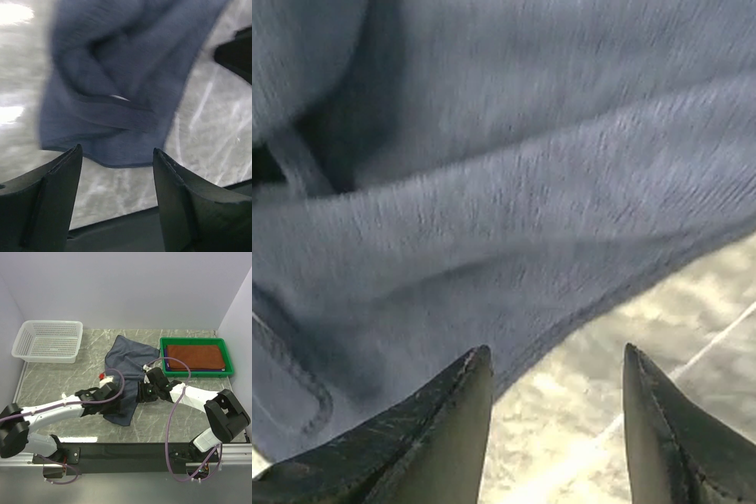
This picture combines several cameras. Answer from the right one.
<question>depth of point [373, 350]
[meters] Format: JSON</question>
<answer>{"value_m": 0.218}</answer>
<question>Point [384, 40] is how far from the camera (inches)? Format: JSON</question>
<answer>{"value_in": 7.1}</answer>
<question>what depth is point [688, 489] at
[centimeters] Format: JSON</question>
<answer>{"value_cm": 6.5}</answer>
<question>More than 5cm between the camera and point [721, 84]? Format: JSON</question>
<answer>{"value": true}</answer>
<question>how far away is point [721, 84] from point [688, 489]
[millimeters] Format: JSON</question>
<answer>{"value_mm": 92}</answer>
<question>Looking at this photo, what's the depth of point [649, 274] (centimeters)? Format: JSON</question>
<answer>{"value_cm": 16.1}</answer>
